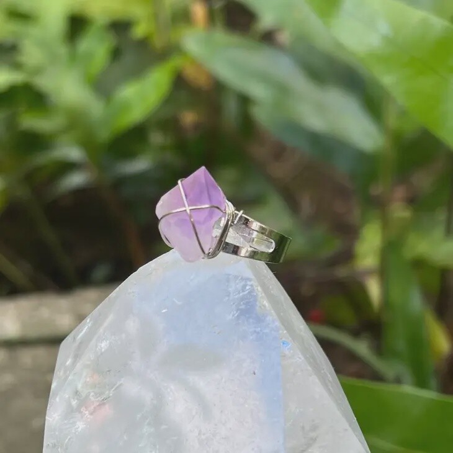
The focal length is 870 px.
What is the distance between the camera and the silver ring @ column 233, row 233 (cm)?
Approximately 17.2 cm.

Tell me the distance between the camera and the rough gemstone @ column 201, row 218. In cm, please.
Approximately 16.8 cm.

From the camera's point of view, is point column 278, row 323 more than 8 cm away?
Yes.

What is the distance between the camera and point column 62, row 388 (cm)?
Approximately 17.0 cm.

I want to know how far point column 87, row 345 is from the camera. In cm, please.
Approximately 17.4 cm.

